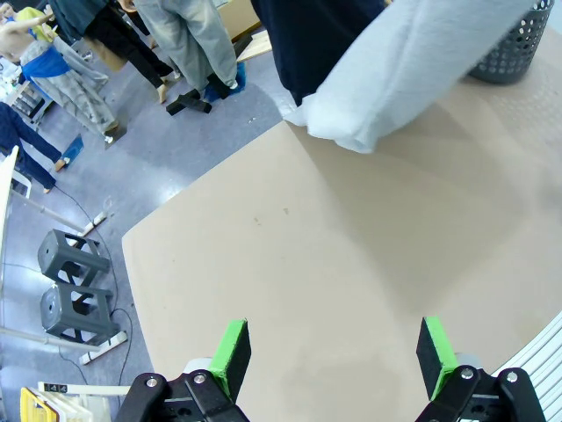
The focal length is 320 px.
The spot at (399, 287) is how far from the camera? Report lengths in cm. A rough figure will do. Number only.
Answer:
42
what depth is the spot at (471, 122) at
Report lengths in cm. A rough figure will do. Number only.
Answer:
47
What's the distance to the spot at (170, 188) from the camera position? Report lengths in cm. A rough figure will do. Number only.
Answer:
169
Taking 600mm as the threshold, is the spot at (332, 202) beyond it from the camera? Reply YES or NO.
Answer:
NO
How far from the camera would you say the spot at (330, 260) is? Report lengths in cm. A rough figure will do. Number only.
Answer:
47
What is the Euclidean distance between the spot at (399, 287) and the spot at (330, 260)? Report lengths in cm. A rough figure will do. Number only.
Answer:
11
